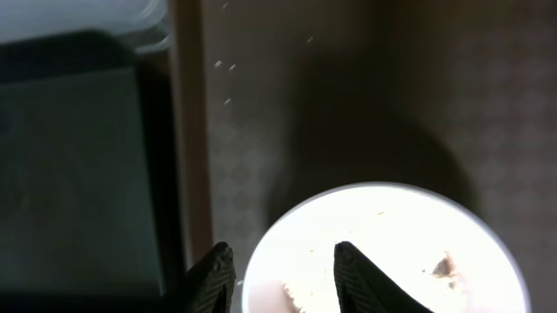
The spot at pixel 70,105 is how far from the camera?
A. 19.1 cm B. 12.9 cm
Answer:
A
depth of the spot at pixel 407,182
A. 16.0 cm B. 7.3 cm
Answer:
A
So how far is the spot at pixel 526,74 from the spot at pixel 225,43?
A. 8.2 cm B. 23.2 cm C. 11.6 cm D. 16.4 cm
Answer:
D
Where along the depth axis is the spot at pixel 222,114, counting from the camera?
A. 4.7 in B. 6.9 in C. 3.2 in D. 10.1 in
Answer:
B
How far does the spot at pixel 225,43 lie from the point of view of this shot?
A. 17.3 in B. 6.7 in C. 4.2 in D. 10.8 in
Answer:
B
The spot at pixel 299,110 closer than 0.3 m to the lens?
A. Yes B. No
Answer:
A
